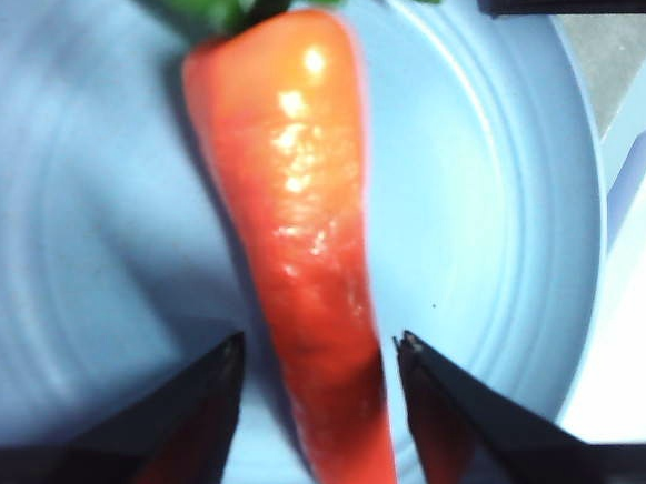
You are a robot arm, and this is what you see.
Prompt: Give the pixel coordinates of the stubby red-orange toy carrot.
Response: (x=302, y=258)

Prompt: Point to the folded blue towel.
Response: Can't see any folded blue towel

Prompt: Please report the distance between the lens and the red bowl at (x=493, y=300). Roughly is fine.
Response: No red bowl visible

